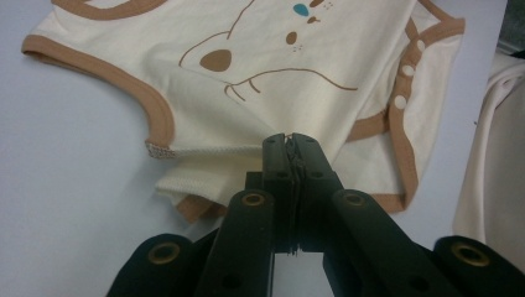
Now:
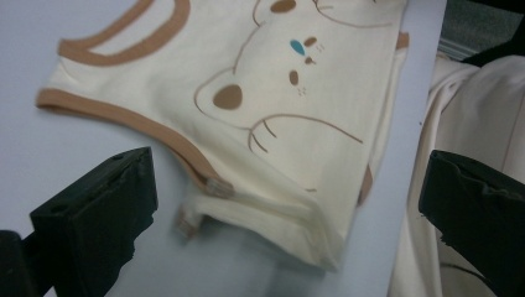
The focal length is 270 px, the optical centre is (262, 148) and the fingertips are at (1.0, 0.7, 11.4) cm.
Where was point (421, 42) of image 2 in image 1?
[480, 31]
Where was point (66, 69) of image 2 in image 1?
[57, 18]
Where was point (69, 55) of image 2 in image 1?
[63, 4]
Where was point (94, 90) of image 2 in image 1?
[82, 43]
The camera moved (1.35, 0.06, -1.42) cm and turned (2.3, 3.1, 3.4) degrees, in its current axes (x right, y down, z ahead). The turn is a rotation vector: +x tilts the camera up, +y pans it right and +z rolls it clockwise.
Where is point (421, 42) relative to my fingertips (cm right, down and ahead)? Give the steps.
Match in image 1: (480, 31)
Lens distortion: small
Without the rotation = (480, 31) rotated by (-2.3, -3.1, -3.4) degrees = (447, 36)
Parallax in x = 447 - 421 = 26 px
Pixels from centre = 447 - 262 = 185 px
Depth = (focal length * move right - pixels from centre * move ahead) / parallax = (270 * 1.35 - 185 * (-1.42)) / 26 = (364.5 - (-262.7)) / 26 = 627.2 / 26 = 24.1 cm
Right of the camera: about 14.4 cm
Down from the camera: about -9.6 cm
Offset = (right, down, depth) - fingertips = (14.4, -9.6, 24.1) - (1.0, 0.7, 11.4) = (13.4, -10.3, 12.7) cm
Between the fingers? no
